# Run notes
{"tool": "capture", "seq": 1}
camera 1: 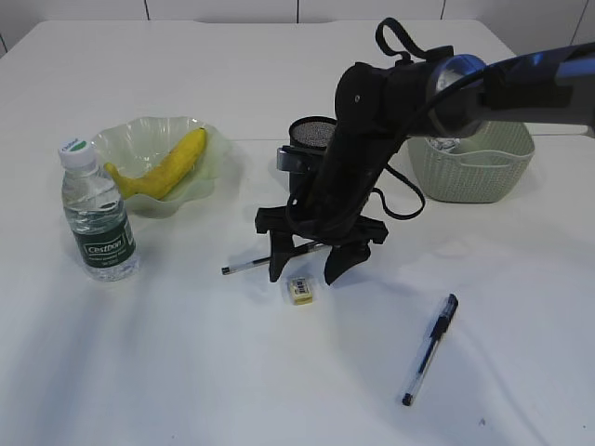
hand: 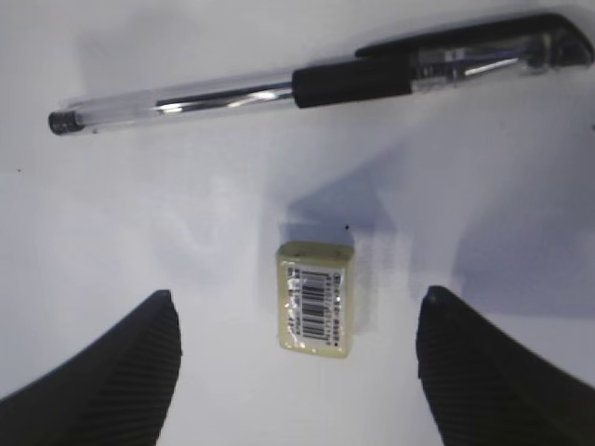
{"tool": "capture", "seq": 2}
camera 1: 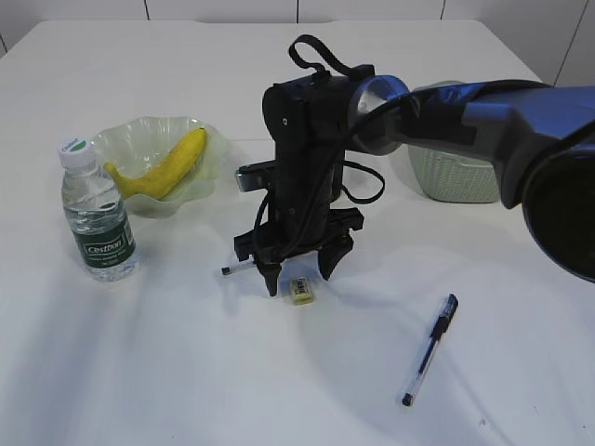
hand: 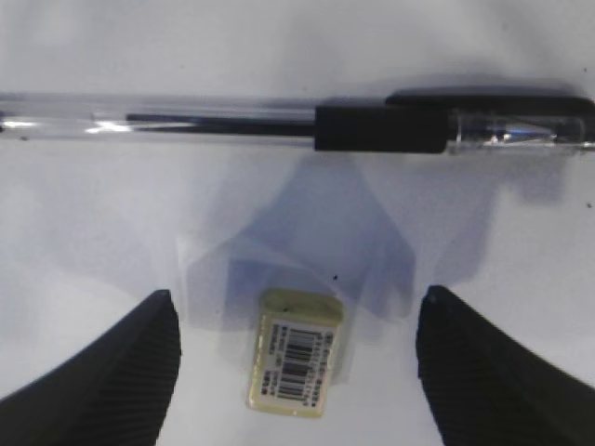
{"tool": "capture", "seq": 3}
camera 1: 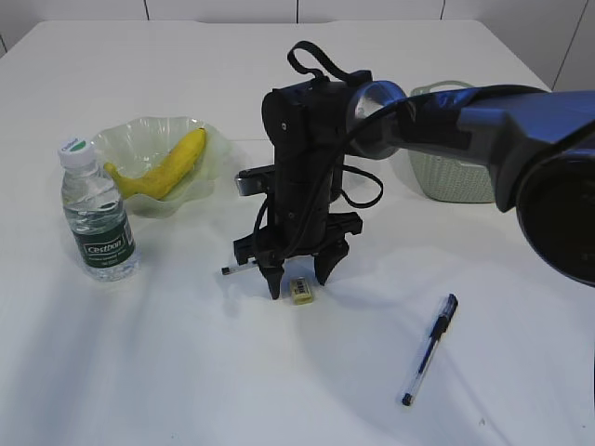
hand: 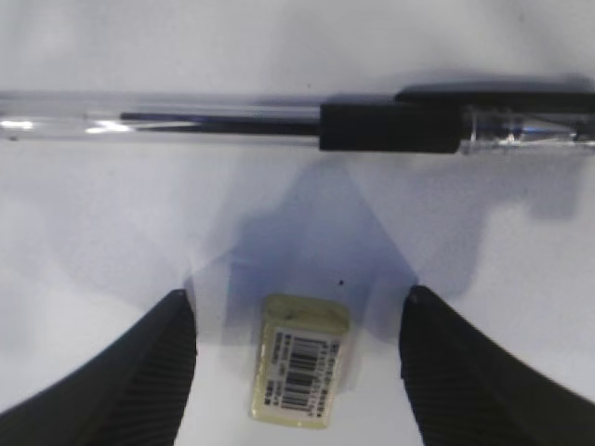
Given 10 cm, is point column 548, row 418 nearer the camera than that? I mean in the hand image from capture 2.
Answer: Yes.
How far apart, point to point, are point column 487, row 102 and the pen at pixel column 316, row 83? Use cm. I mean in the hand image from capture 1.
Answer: Around 4.3 cm.
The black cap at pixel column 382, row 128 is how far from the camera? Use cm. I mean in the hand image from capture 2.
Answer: Around 10.2 cm.
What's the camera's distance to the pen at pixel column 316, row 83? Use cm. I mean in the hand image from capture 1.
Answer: Around 11.7 cm.
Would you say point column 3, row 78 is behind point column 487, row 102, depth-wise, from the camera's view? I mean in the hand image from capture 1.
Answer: Yes.
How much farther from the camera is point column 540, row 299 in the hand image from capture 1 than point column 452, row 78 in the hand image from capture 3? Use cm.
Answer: 2.6 cm.
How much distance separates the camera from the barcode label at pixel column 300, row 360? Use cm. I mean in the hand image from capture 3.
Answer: Around 11.4 cm.
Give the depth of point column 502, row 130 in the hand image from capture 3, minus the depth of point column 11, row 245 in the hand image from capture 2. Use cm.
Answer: -2.6 cm.
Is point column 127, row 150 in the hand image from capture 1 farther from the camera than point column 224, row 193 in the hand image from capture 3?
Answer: Yes.
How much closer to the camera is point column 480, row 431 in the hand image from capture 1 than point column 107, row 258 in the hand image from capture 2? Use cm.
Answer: 4.0 cm.
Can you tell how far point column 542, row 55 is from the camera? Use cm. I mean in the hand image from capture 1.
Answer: Around 10.2 cm.
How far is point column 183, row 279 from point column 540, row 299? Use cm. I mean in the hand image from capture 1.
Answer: Around 11.2 cm.
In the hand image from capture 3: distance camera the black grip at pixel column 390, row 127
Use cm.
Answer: Around 9.6 cm.
